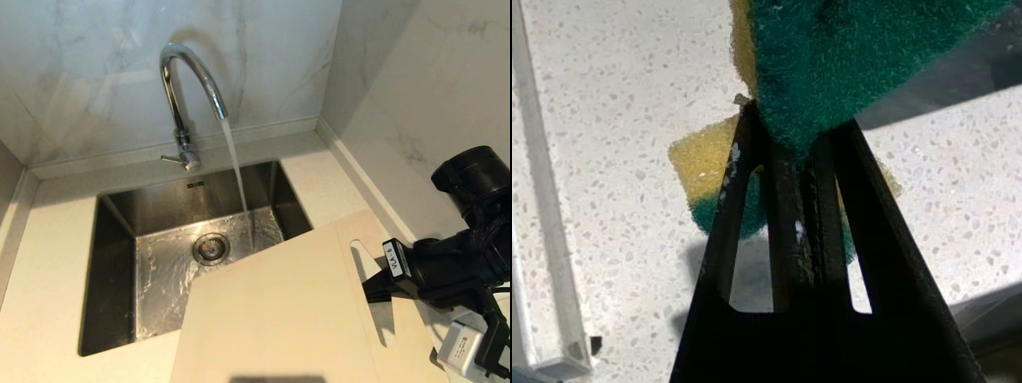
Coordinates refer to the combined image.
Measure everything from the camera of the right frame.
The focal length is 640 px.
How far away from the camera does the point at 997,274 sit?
0.324m

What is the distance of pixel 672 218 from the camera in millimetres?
333

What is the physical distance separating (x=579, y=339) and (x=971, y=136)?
0.751 feet

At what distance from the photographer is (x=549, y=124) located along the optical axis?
13.96 inches

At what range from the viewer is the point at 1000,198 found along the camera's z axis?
339mm

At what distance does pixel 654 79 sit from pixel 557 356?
163mm

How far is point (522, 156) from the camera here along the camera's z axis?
0.307 meters

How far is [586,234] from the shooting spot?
331 millimetres

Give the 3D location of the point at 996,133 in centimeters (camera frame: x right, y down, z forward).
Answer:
(12.5, -3.3, 35.5)

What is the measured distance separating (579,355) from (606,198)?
0.082m

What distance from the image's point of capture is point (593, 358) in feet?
1.010

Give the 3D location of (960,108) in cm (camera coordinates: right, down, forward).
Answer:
(10.8, -4.7, 36.1)

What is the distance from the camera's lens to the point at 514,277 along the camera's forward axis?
0.287m

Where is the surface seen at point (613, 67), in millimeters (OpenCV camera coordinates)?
(-91, -73, 369)

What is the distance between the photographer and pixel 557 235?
31.9 cm

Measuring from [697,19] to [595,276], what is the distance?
0.165 metres

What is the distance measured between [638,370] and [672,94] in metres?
0.149
